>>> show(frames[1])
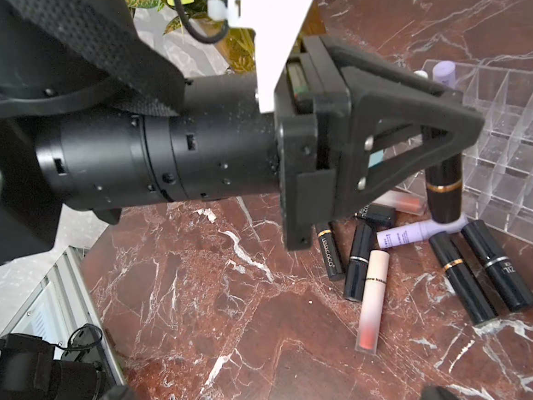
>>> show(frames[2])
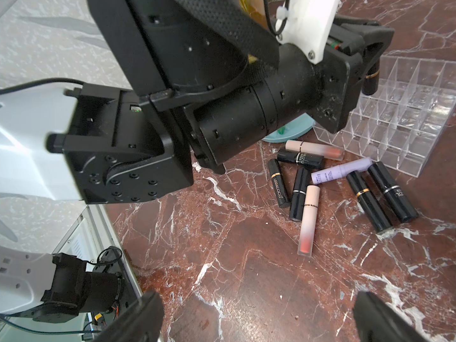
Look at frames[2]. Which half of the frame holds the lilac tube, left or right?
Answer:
right
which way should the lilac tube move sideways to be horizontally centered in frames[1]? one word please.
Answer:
left
